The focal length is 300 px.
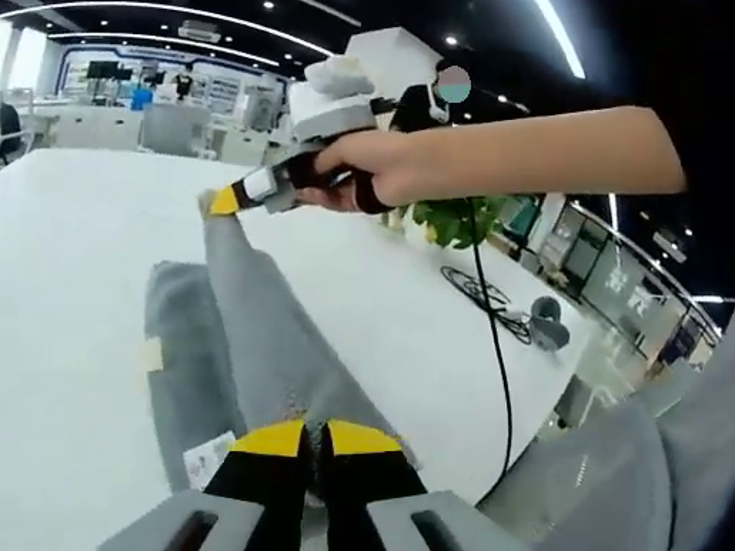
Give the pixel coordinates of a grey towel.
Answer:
(246, 344)

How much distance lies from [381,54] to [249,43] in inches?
139.06

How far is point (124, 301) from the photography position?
0.249 meters

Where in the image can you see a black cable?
(493, 323)

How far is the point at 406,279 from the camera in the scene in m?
0.650

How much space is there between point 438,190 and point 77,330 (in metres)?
0.340

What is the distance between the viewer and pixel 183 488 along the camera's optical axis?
13.6cm

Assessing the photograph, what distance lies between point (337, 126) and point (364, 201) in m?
0.068

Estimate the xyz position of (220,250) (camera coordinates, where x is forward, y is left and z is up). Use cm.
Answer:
(23.4, 12.3, 2.2)

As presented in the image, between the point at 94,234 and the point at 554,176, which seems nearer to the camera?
the point at 554,176

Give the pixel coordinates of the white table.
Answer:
(10, 309)

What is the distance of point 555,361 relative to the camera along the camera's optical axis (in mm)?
628

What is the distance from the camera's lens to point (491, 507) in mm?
218

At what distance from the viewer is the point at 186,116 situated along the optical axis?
6.227 feet

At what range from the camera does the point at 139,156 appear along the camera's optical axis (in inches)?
28.58

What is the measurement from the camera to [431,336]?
1.560 ft

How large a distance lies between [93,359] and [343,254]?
0.499 meters

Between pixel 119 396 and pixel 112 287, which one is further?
pixel 112 287

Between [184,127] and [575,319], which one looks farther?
[184,127]

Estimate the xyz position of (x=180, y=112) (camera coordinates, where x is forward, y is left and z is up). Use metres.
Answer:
(1.840, 1.449, 1.351)
